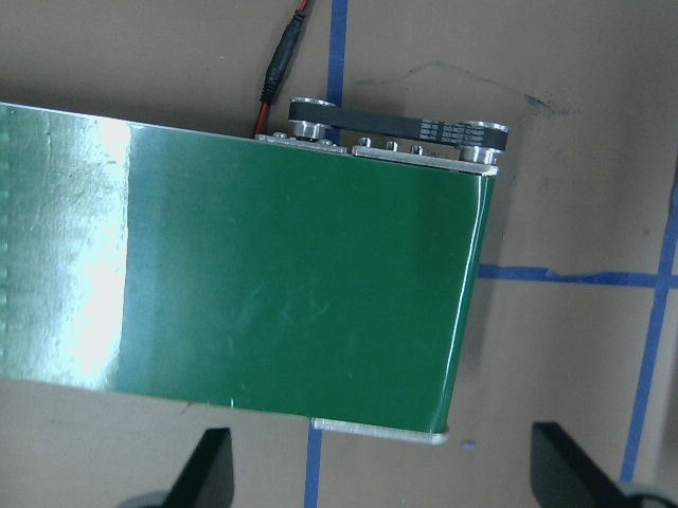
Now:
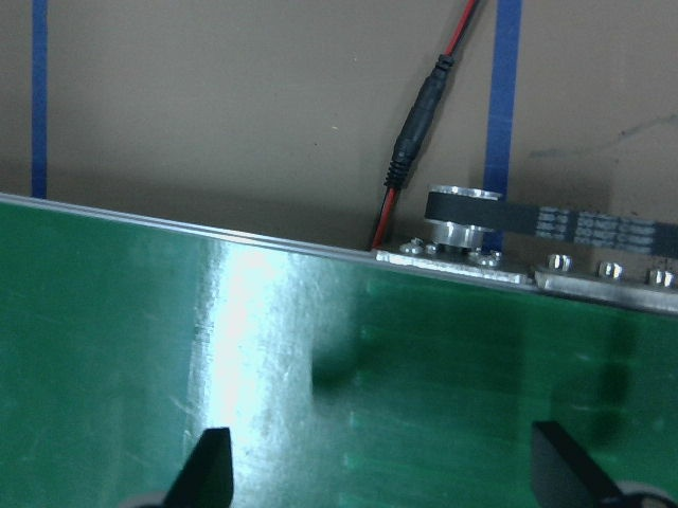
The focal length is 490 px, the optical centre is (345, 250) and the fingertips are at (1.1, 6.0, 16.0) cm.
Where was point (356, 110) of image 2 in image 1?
[237, 45]
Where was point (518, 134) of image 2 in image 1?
[348, 69]
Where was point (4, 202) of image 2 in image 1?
out of view
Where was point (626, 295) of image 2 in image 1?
[398, 157]
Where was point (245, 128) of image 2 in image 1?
[150, 54]
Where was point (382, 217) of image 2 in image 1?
[260, 122]
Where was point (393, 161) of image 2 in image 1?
[265, 83]
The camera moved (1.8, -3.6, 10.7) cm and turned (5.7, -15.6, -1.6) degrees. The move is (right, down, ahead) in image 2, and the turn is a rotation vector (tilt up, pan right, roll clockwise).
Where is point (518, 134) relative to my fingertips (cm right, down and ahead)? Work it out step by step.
Match in image 1: (348, 69)
Lens distortion: small
Corrected for the turn = (348, 69) rotated by (-5.7, 15.6, 1.6) degrees = (487, 119)
Shift in x = 487 - 518 = -31 px
Pixels from centre = 487 - 345 = 142 px
Depth = (focal length * move right - pixels from centre * move ahead) / shift = (490 * 1.8 - 142 * 10.7) / (-31) = (882 - 1519.4) / (-31) = -637.4 / (-31) = 20.6 cm
Right of the camera = (x - centre x) * depth / focal length = (518 - 345) * 20.6 / 490 = 7.3 cm
Down from the camera = (y - centre y) * depth / focal length = (134 - 250) * 20.6 / 490 = -4.9 cm
From the fingertips = (right, down, depth) - fingertips = (7.3, -4.9, 20.6) - (1.1, 6.0, 16.0) = (6.2, -10.9, 4.6) cm
Is that point where the fingertips would close? no
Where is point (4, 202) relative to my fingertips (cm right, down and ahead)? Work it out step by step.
Match in image 1: out of view, so can't triangulate
Estimated depth: about 19.7 cm
Right of the camera = (x - centre x) * depth / focal length = (4 - 345) * 19.7 / 490 = -13.7 cm
Down from the camera = (y - centre y) * depth / focal length = (202 - 250) * 19.7 / 490 = -1.9 cm
From the fingertips = (right, down, depth) - fingertips = (-13.7, -1.9, 19.7) - (1.1, 6.0, 16.0) = (-14.8, -7.9, 3.7) cm
Is that point where the fingertips would close? no
